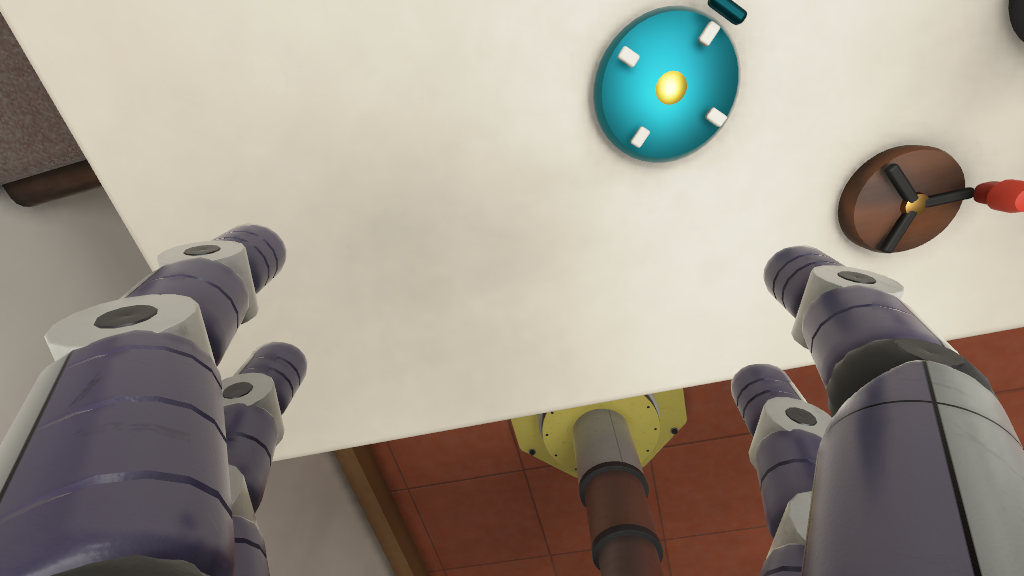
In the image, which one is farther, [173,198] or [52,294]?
[52,294]

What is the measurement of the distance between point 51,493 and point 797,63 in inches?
19.56

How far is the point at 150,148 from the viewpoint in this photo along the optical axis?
1.399 feet

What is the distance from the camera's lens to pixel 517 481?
1.59m

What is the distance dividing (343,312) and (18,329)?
2.209 ft

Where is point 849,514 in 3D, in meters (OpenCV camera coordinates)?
(0.050, 0.034, 0.064)

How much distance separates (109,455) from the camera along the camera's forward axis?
63 millimetres

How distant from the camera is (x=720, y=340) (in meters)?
0.48

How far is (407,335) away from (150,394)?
0.42 meters

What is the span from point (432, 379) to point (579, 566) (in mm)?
1636

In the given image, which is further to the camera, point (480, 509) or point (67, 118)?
point (480, 509)

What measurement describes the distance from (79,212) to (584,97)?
1023mm

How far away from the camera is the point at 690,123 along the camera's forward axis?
37.4 centimetres

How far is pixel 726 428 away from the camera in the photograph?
1.46m

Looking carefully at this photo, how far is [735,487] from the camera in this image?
1.56m

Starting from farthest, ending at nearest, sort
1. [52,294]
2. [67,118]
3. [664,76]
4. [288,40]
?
[52,294] > [67,118] > [288,40] > [664,76]

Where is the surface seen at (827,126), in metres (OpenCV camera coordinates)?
(0.287, -0.147, 0.393)

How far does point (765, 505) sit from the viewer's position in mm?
148

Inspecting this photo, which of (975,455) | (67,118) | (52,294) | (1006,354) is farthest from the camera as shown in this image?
(1006,354)

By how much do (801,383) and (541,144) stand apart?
140.0cm

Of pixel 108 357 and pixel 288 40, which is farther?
pixel 288 40

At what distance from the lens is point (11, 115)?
25.76 inches

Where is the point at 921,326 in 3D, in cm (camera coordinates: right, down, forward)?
(10.9, 1.0, 11.5)
